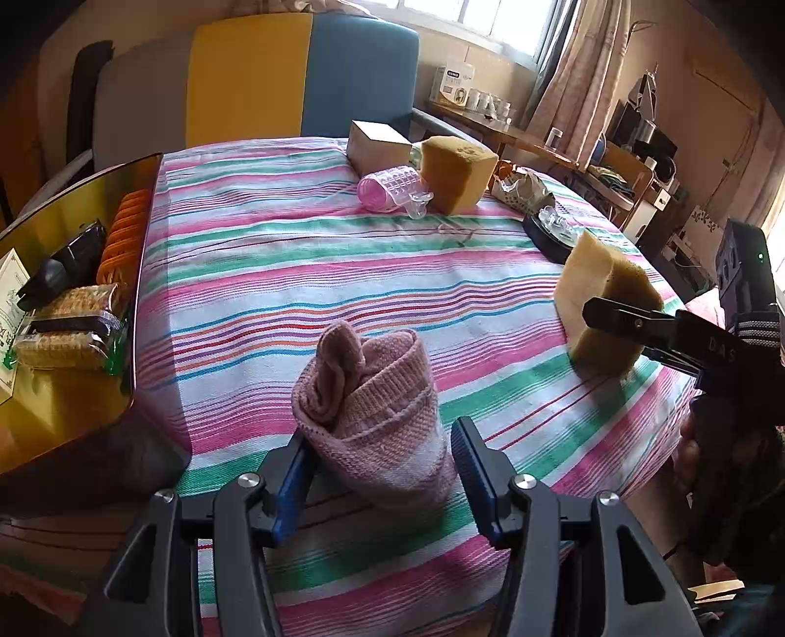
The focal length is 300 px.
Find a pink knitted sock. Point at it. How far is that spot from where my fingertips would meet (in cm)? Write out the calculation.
Where the fingertips would meet: at (385, 421), depth: about 13.1 cm
Pink knitted sock: at (363, 399), depth: about 9.4 cm
Forward = object depth - fingertip depth = 9.4 - 13.1 = -3.7 cm
Right of the fingertips: about -0.7 cm
Down from the fingertips: about -1.7 cm
Straight-line distance = sqrt(forward^2 + right^2 + down^2) = sqrt((-3.7)^2 + (-0.7)^2 + (-1.7)^2) = 4.1 cm
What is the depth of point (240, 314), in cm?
15.1
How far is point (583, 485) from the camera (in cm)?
12.3
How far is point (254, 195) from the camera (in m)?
0.239
